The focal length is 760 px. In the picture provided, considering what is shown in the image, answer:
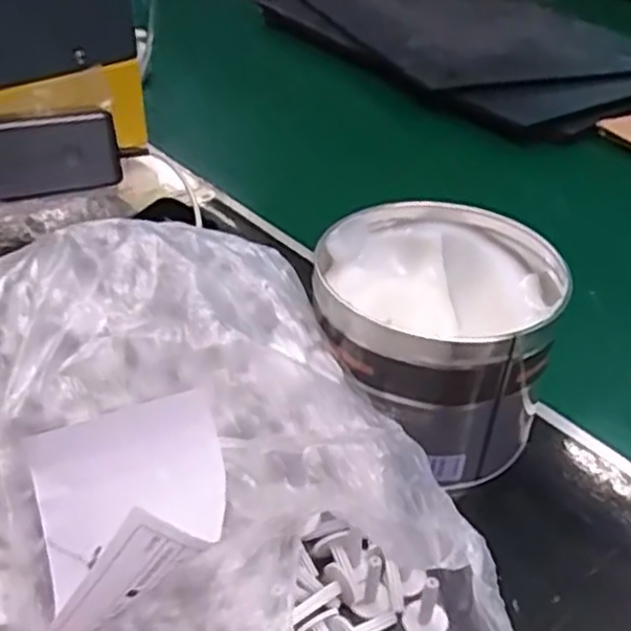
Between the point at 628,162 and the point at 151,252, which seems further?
the point at 628,162

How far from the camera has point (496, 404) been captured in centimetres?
36.5

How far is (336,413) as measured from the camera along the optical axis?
0.319m

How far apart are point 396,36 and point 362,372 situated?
0.673 meters

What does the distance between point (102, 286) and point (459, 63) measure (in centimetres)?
61.5

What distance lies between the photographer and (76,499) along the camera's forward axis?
29.2 centimetres

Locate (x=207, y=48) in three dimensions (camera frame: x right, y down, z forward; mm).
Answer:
(-133, -326, 971)

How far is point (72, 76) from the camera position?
58.1 cm

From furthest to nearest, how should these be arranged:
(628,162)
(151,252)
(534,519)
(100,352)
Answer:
(628,162) > (534,519) > (151,252) > (100,352)

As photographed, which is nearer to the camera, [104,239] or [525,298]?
[104,239]

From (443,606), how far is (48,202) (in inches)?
14.22

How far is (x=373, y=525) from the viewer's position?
29.9cm

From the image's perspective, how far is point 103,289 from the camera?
333 millimetres

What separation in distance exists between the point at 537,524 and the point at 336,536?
0.113 meters

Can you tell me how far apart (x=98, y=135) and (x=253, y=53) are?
0.484m

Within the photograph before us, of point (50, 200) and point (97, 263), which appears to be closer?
point (97, 263)

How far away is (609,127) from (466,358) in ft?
1.790

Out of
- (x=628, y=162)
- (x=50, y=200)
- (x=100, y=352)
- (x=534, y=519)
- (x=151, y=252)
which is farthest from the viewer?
(x=628, y=162)

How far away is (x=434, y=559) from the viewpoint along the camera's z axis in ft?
0.955

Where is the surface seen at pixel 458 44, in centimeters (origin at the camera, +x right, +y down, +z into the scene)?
(17.1, -31.9, 93.3)

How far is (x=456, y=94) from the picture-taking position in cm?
79.8

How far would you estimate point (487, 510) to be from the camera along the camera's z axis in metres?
0.395

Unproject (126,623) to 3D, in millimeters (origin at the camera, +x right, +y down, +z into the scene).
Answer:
(-73, 120, 286)
